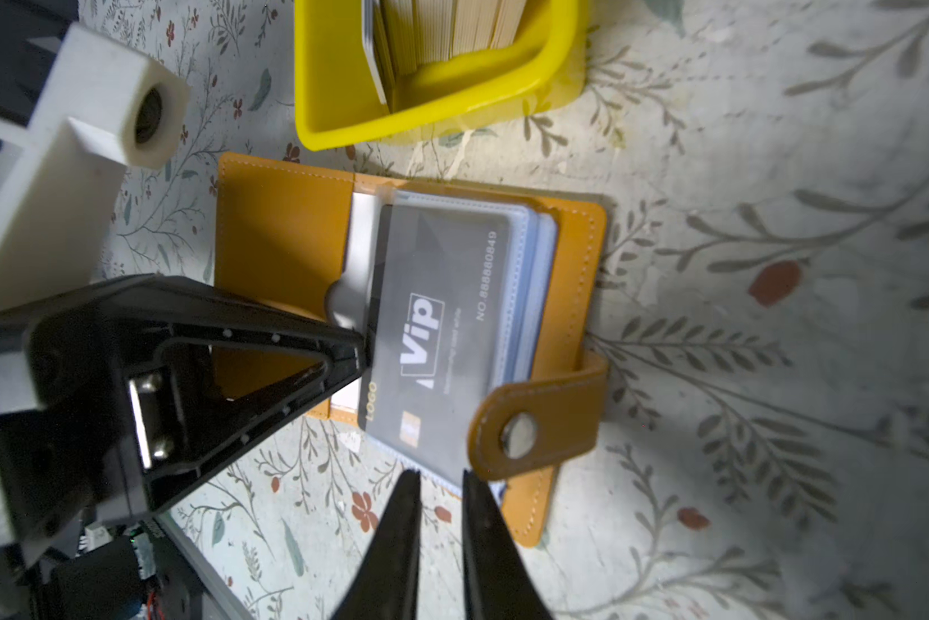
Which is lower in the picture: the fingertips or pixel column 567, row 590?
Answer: pixel column 567, row 590
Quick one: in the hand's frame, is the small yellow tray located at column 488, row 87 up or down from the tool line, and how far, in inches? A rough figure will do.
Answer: up 3 inches
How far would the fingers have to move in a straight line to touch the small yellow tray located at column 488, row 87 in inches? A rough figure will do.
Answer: 4 inches
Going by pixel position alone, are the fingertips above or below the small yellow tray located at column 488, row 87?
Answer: below
